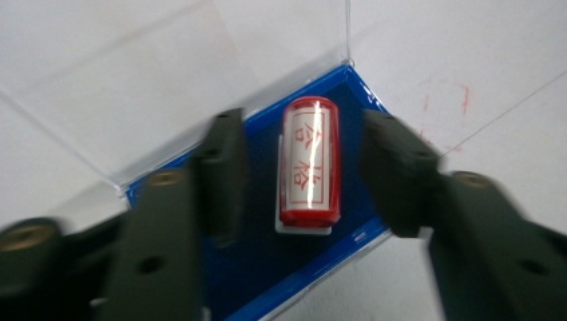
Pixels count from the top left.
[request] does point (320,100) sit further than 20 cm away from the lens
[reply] No
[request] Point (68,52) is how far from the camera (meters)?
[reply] 0.177 m
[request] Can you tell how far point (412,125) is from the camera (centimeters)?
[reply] 16.5 cm
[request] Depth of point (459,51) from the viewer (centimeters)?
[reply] 18.1 cm
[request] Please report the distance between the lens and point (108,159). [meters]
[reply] 0.158 m
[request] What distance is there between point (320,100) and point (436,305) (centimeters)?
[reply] 11.2 cm
